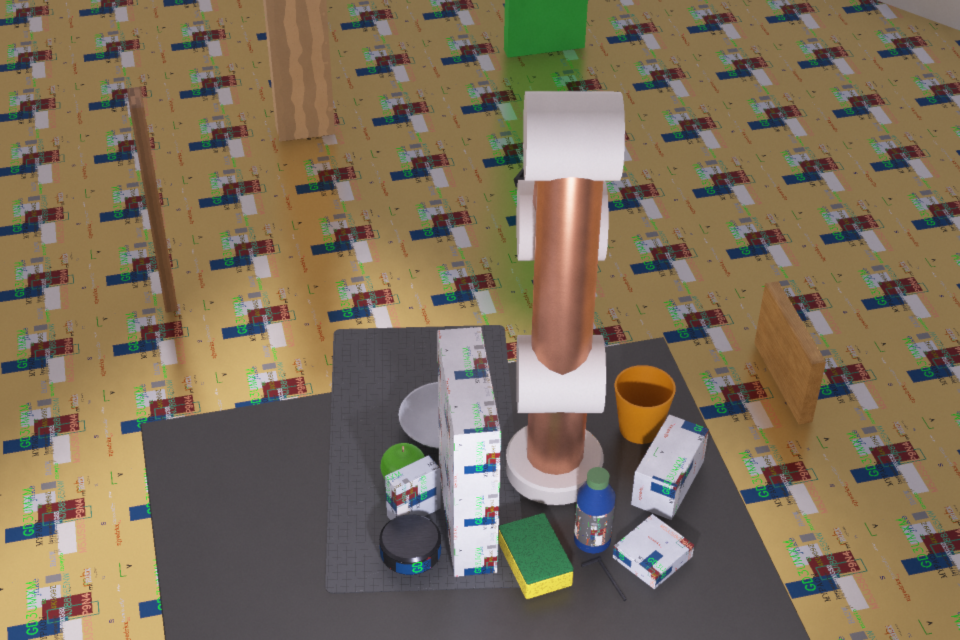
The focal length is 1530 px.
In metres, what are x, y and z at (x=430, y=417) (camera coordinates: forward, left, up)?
(2.311, 0.075, -0.147)

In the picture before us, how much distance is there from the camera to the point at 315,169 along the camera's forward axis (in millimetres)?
4336

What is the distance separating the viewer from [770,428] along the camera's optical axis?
11.846ft

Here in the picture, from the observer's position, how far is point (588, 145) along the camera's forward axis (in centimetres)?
182.2

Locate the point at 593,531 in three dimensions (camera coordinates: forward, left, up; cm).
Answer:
(209.8, -15.6, -29.0)

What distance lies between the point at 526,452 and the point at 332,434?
0.297 metres

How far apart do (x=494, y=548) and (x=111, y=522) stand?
1566 mm

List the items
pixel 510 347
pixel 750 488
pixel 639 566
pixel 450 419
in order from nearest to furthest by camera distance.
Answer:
pixel 450 419
pixel 639 566
pixel 750 488
pixel 510 347

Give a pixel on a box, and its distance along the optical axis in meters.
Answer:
(669,467), 2.153 meters

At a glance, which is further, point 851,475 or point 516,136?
point 516,136

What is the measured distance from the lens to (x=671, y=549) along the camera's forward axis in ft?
6.895

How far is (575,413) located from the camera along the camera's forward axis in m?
2.111

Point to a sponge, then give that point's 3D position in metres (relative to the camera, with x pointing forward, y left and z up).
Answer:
(535, 555), at (2.077, -0.075, -0.320)

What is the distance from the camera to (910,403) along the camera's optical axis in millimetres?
3676

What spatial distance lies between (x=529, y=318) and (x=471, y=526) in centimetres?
188.4

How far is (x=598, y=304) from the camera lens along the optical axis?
3.927 m

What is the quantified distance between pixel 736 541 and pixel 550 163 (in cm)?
65.1

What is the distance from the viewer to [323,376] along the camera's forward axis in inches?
146.65
